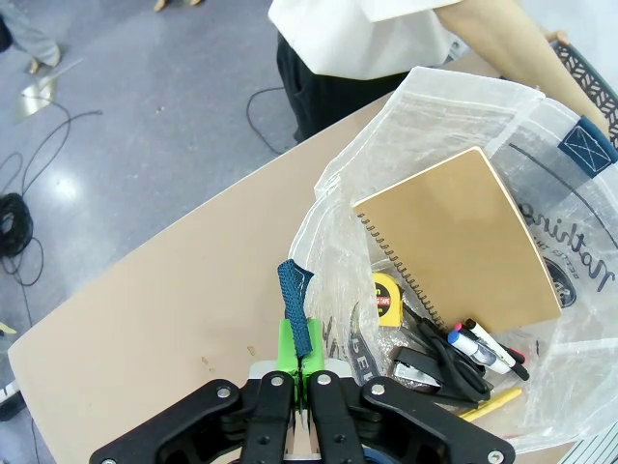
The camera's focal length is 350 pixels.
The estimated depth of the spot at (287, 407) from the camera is 90 mm.
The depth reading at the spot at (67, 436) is 364 mm.
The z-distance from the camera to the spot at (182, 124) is 1571 mm.
